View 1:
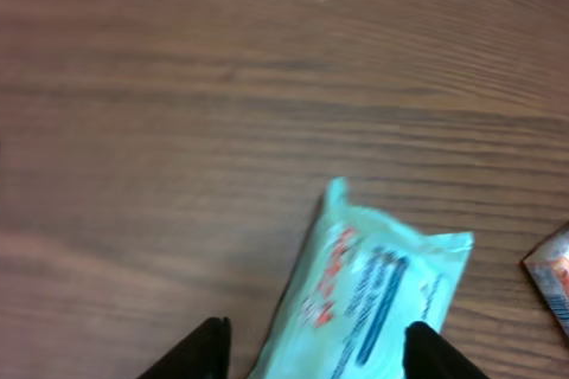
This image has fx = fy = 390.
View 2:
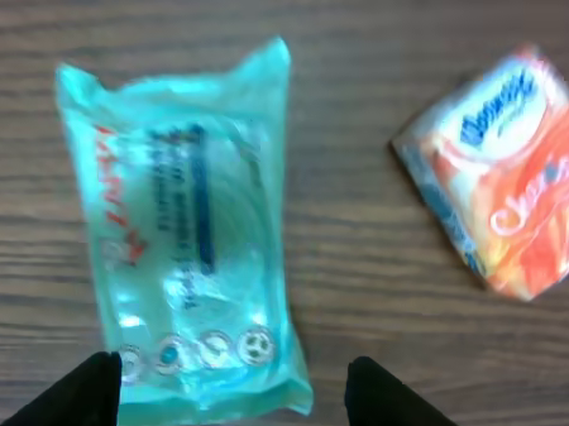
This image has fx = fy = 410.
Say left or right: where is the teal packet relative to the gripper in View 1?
right
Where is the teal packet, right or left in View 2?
left
